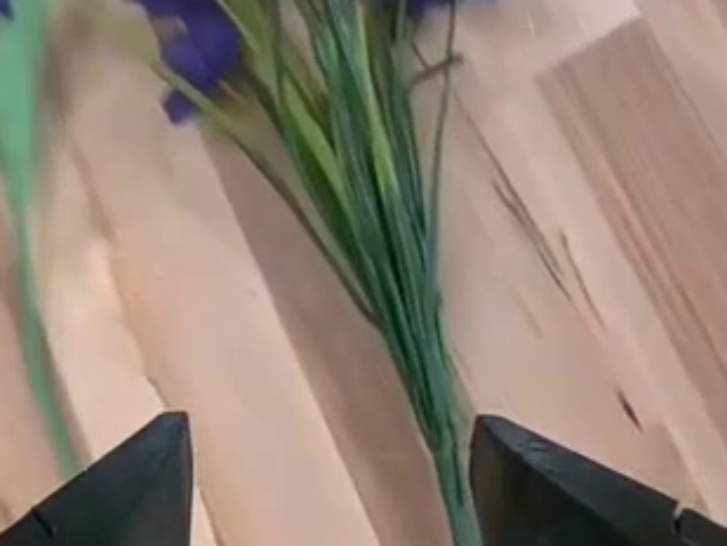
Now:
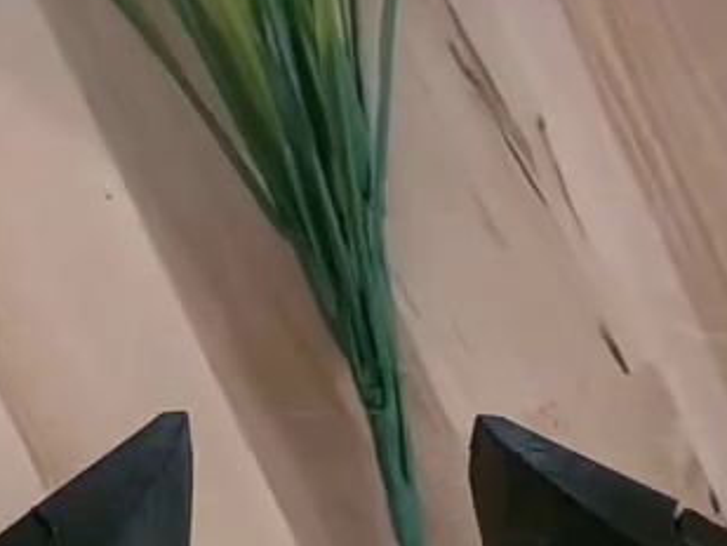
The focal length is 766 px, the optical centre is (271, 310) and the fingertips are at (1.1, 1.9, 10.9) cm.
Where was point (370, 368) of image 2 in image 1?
[429, 415]
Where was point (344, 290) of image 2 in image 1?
[408, 355]
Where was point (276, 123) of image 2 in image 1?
[364, 246]
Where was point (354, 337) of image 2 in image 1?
[416, 391]
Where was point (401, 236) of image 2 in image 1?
[461, 327]
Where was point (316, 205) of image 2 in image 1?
[389, 297]
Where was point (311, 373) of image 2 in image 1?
[397, 426]
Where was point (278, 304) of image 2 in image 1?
[373, 375]
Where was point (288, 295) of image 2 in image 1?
[379, 368]
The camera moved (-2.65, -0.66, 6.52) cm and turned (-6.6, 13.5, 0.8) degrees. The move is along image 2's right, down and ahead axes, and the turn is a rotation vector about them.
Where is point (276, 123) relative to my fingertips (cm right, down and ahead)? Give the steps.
Same point in image 1: (364, 246)
Lens distortion: small
With the camera's turn undone = (364, 246) rotated by (6.6, -13.5, -0.8) degrees = (181, 155)
Parallax in x = 181 - 276 = -95 px
Pixels from centre = 181 - 271 = -90 px
Depth = (focal length * move right - pixels from centre * move ahead) / parallax = (766 * (-2.65) - (-90) * 6.52) / (-95) = (-2029.9 - (-586.8)) / (-95) = -1443.1 / (-95) = 15.2 cm
Right of the camera = (x - centre x) * depth / focal length = (276 - 271) * 15.2 / 766 = 0.1 cm
Down from the camera = (y - centre y) * depth / focal length = (123 - 310) * 15.2 / 766 = -3.7 cm
Offset = (right, down, depth) - fingertips = (0.1, -3.7, 15.2) - (1.1, 1.9, 10.9) = (-1.0, -5.6, 4.3) cm
Between the fingers? no
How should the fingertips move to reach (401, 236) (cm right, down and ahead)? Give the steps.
Same point in image 1: (461, 327)
Lens distortion: small
With the camera's turn undone = (461, 327) rotated by (6.6, -13.5, -0.8) degrees = (277, 238)
Parallax in x = 277 - 401 = -124 px
Pixels from centre = 277 - 271 = 6 px
Depth = (focal length * move right - pixels from centre * move ahead) / parallax = (766 * (-2.65) - 6 * 6.52) / (-124) = (-2029.9 - 39.12) / (-124) = -2069.02 / (-124) = 16.7 cm
Right of the camera = (x - centre x) * depth / focal length = (401 - 271) * 16.7 / 766 = 2.8 cm
Down from the camera = (y - centre y) * depth / focal length = (236 - 310) * 16.7 / 766 = -1.6 cm
Offset = (right, down, depth) - fingertips = (2.8, -1.6, 16.7) - (1.1, 1.9, 10.9) = (1.7, -3.5, 5.8) cm
Between the fingers? no
